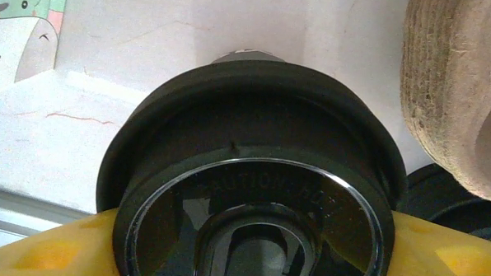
[request] What three-part shift, in the hand's frame, reaches the takeout coffee at (254, 137), in centimetres? Round it. Format: JSON Count right and down and forward as positive.
[reply] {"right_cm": 0, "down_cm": -4, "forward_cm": -1}
